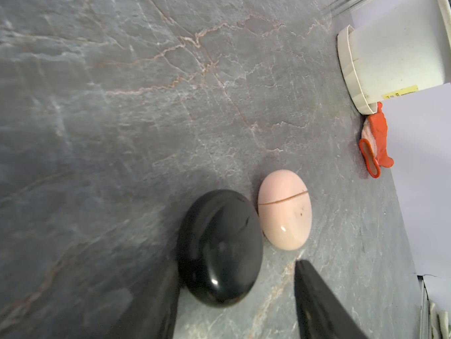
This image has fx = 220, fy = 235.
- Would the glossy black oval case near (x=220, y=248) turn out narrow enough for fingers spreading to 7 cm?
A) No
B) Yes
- B)
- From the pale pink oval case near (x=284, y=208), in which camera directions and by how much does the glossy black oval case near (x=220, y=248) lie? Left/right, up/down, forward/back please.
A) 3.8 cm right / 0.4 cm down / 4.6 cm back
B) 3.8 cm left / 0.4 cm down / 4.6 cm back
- B)
